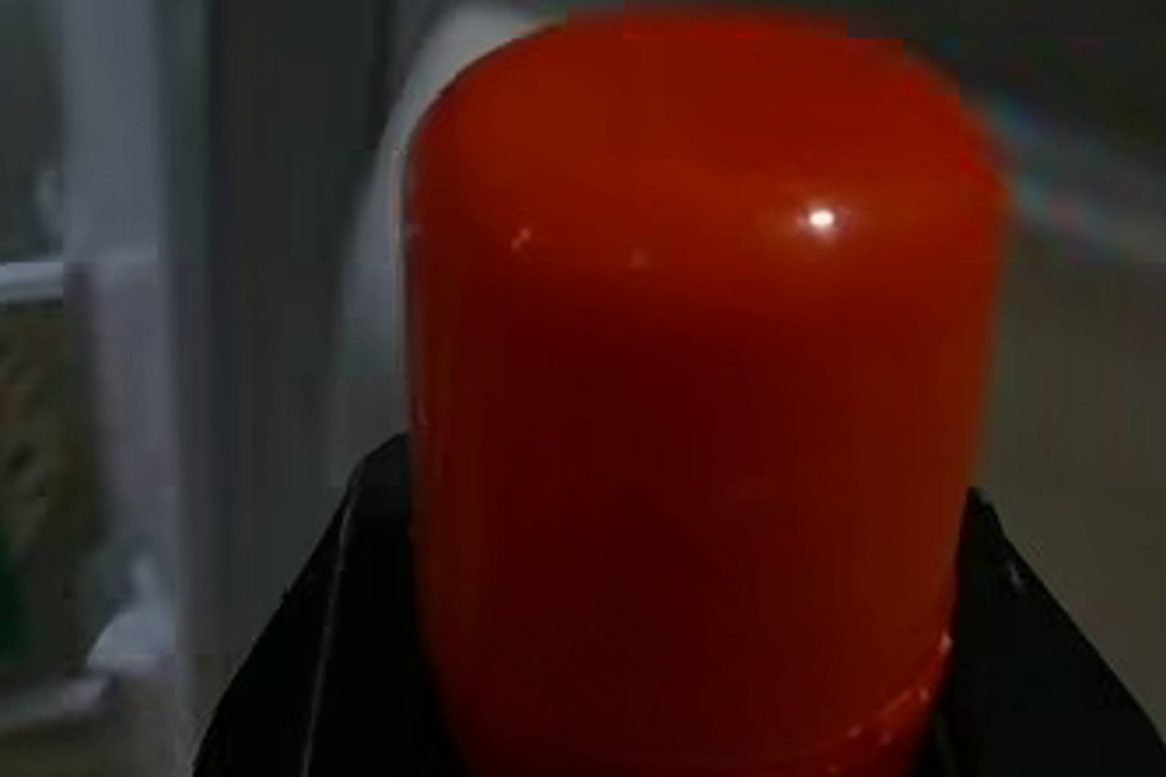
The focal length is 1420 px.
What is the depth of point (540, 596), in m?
0.06
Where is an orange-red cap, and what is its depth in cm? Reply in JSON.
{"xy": [702, 239], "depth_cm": 5.7}
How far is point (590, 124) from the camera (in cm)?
6.2
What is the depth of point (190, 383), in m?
0.48
